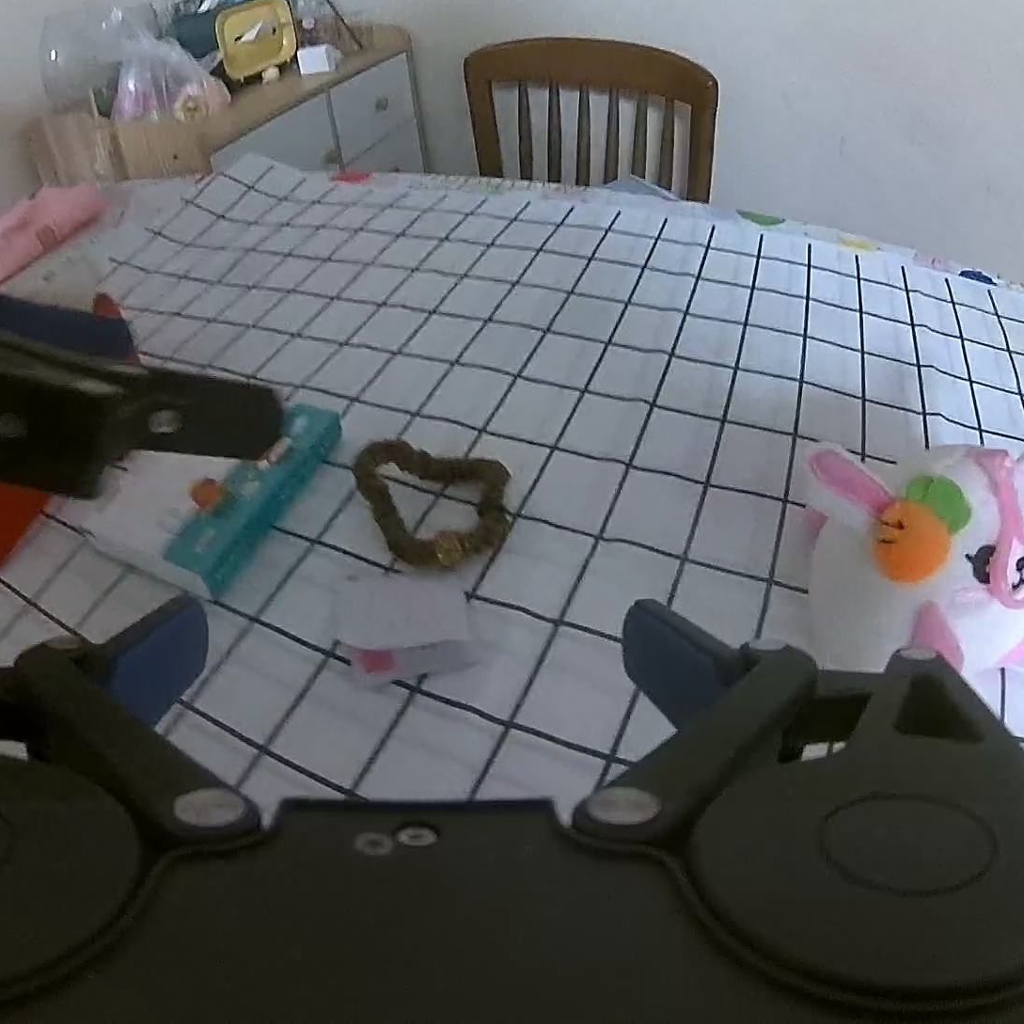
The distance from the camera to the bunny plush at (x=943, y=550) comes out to 0.161 m.
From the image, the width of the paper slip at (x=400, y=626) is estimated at 0.050 m.
